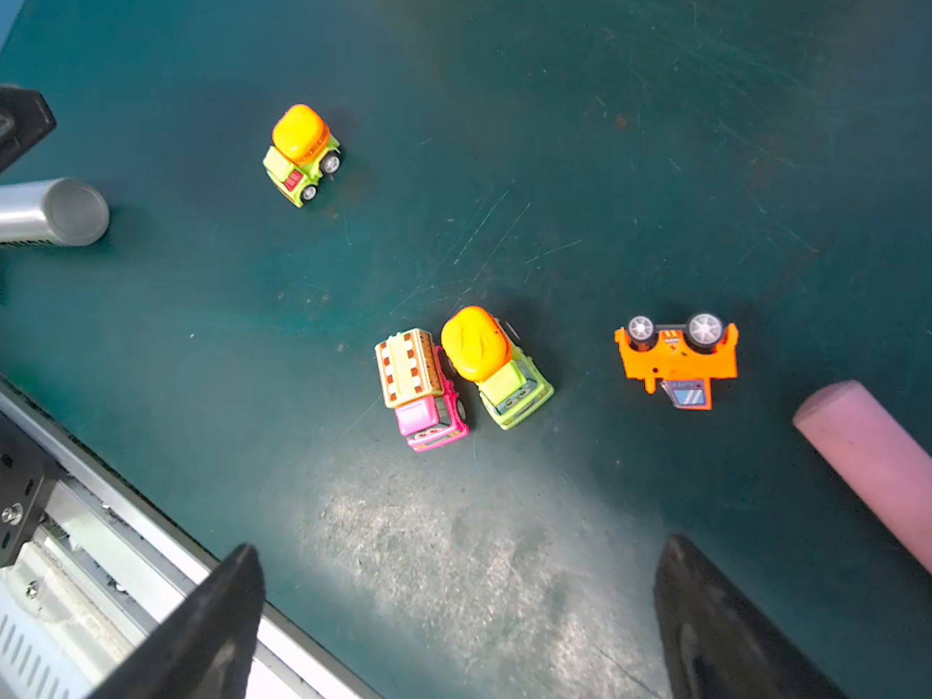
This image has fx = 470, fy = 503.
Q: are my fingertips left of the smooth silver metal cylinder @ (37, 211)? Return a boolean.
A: False
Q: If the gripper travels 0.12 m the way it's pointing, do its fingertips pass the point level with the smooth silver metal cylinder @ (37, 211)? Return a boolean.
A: False
